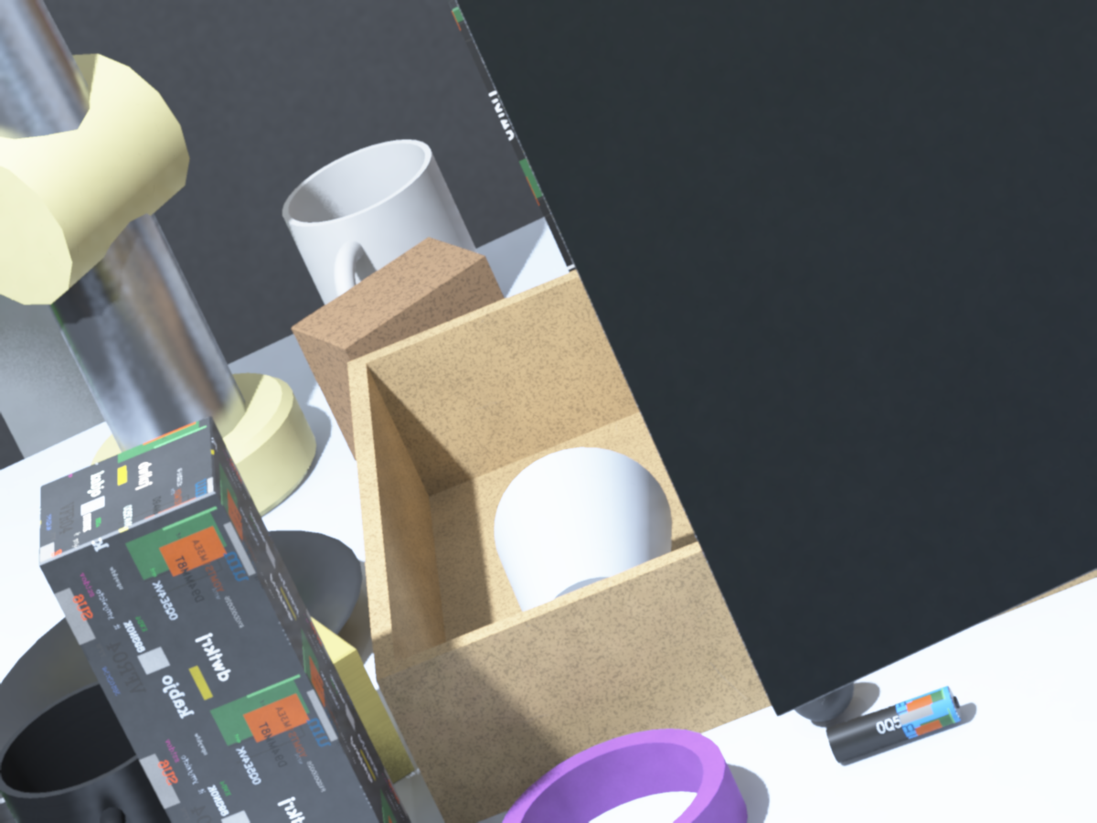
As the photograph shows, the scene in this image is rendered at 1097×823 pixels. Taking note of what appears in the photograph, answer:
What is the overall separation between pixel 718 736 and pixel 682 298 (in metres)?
0.40

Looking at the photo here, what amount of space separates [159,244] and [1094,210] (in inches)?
29.66

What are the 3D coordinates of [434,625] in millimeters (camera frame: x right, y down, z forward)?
(-48, 90, 2067)

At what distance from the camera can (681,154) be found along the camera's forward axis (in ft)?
5.06

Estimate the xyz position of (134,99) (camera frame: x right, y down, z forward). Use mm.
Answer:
(-187, -141, 2224)

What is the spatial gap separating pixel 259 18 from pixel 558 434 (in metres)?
2.76

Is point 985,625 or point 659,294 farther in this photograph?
point 985,625

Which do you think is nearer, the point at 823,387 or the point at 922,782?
the point at 823,387

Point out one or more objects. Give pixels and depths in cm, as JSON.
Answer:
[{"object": "battery", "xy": [893, 724], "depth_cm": 186.3}]

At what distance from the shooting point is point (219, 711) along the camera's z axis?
1830mm

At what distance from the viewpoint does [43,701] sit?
216.1 centimetres

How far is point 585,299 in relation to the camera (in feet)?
7.13

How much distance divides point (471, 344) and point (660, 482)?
0.11 metres

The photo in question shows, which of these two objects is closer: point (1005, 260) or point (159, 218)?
point (1005, 260)

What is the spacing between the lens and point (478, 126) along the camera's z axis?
4.44 metres

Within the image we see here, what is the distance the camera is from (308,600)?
2151 millimetres

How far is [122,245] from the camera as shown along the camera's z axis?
7.297 ft

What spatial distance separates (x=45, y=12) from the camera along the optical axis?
220.2 cm
